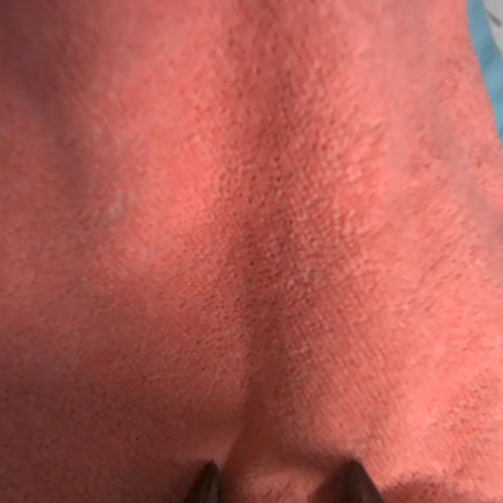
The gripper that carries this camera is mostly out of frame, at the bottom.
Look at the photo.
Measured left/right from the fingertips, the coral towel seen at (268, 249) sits 0.2 cm left.
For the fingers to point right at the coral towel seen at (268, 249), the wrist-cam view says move up.
